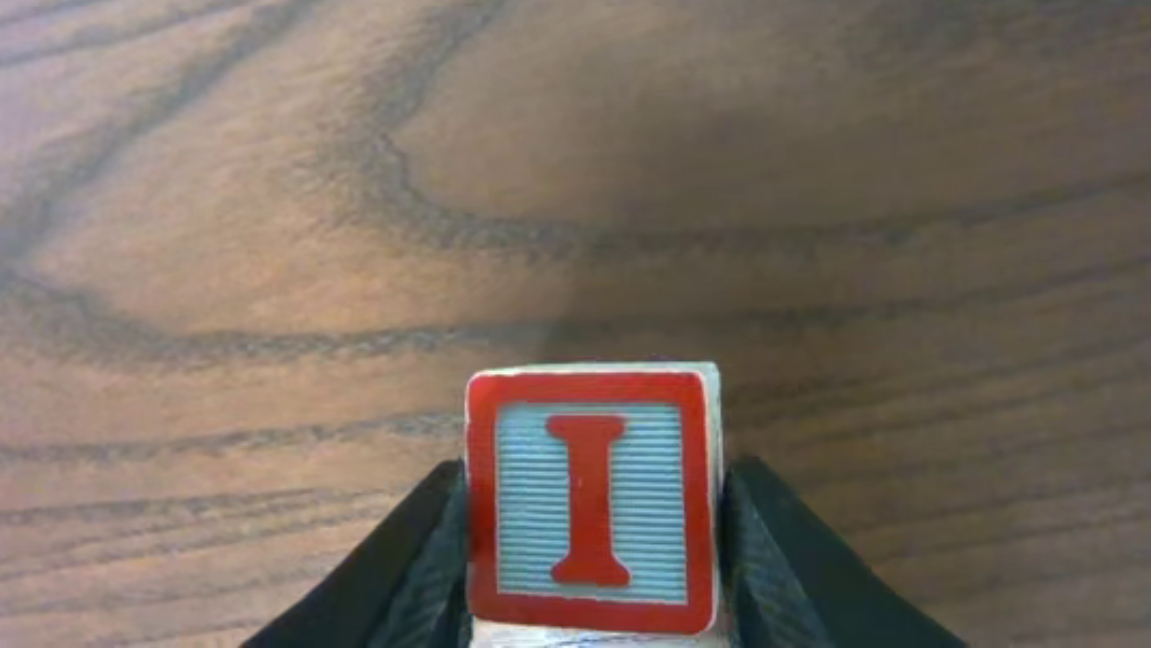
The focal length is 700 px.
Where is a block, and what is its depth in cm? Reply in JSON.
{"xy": [592, 433], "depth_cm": 8.3}
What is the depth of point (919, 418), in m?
0.10
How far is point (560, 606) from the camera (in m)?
0.08
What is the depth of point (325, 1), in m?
0.14
